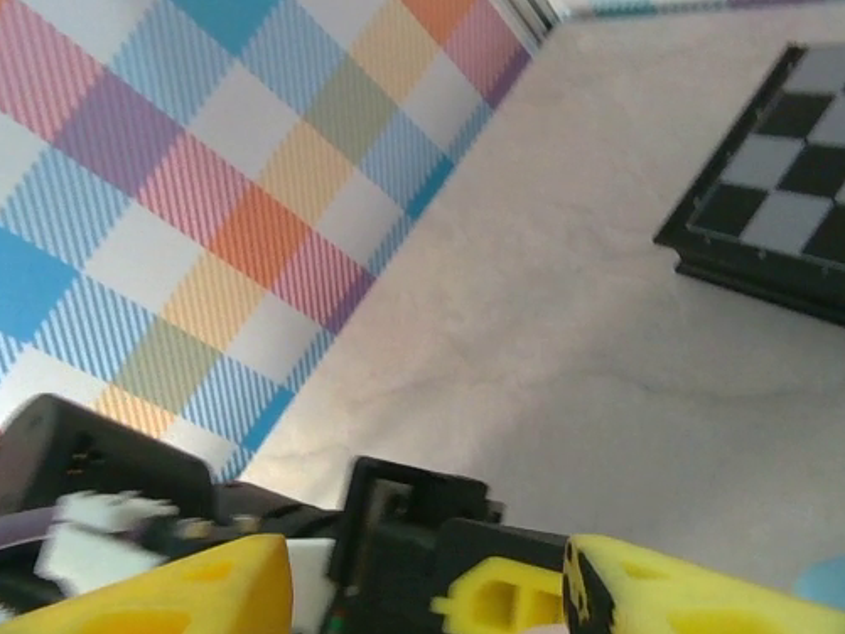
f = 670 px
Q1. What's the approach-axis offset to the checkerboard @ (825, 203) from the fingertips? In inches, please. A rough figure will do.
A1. Roughly 13 inches.

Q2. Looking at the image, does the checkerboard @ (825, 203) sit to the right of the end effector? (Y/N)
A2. Y.

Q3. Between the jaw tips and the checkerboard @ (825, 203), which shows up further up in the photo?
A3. The checkerboard @ (825, 203).

